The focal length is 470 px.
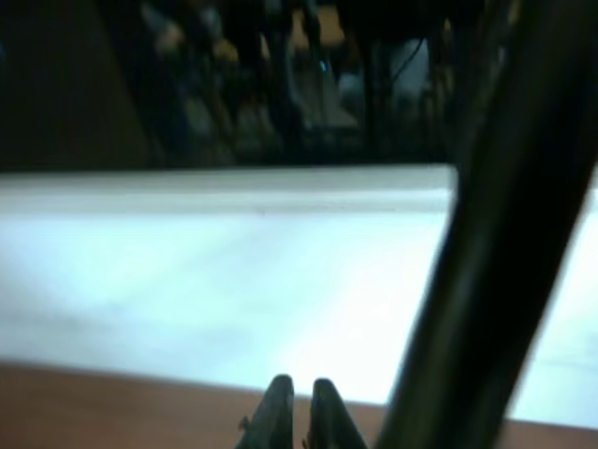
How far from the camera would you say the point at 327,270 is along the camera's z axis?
1.948ft

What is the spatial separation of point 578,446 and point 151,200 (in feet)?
2.192

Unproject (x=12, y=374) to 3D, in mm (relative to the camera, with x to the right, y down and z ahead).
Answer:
(-604, 316, 991)

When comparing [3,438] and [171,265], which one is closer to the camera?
[171,265]

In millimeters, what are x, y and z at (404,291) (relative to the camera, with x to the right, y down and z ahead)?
(132, 84, 582)

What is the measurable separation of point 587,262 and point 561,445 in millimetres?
309

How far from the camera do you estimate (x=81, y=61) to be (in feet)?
3.852

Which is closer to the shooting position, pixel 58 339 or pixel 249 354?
pixel 249 354

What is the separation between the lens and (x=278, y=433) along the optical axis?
6.9 cm

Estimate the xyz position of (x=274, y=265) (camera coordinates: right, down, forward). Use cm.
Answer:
(-3.2, 5.4, 61.4)

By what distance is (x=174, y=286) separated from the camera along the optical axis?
68.8 centimetres

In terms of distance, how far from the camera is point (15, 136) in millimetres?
1092

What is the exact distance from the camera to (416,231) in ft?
1.728

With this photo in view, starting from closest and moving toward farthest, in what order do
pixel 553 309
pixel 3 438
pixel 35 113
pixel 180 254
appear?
pixel 553 309 → pixel 180 254 → pixel 3 438 → pixel 35 113

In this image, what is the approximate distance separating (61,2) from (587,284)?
120.1 centimetres

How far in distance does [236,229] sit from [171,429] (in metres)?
0.419

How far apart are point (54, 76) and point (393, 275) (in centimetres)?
99.2

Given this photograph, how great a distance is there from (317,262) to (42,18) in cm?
94.2

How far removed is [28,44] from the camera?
1077 millimetres

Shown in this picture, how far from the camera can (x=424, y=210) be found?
0.515m

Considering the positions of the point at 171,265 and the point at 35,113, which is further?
the point at 35,113

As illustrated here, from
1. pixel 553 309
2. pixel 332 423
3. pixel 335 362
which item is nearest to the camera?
pixel 332 423

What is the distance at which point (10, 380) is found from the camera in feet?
3.201
